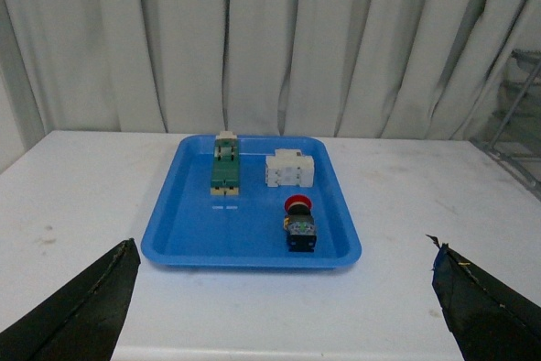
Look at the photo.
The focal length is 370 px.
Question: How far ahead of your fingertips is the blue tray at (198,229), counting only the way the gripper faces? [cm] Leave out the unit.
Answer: 31.8

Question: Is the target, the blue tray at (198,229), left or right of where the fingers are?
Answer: left

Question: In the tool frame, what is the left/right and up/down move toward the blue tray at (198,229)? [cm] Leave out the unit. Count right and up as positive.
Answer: -7.7, -25.9

